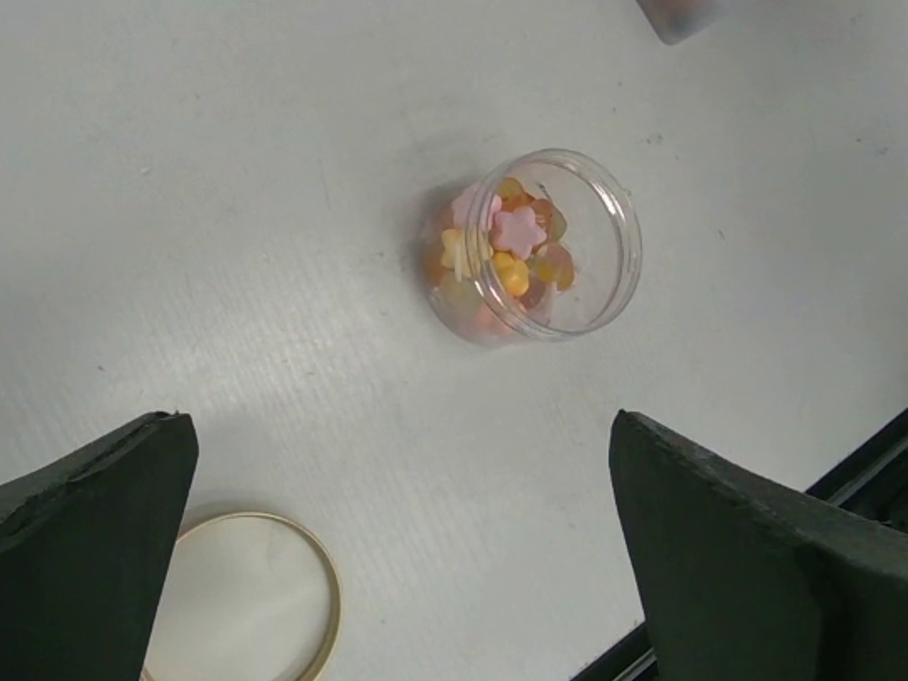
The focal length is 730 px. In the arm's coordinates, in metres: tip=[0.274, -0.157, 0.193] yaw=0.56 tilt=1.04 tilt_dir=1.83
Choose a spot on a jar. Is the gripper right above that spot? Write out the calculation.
Jar: at (529, 241)
Going straight down, the gripper lands at: (215, 418)
Error right in the image ≈ 0.124 m
Error up in the image ≈ 0.078 m
Image right, in the arm's axes = (cos(yaw), sin(yaw)) = (cos(0.56), sin(0.56)) = (0.847, 0.531)
Image up, in the arm's axes = (-sin(yaw), cos(yaw)) = (-0.531, 0.847)
Move = error right × image right + error up × image up = 0.124 × (0.847, 0.531) + 0.078 × (-0.531, 0.847) = (0.064, 0.132) m
New position = tip + move = (0.274, -0.157) + (0.064, 0.132) = (0.338, -0.025) m
Length of the move = √(0.064² + 0.132²) = 0.147 m
Lined up (within 0.02 m)? 0.147 ≥ 0.02, so no
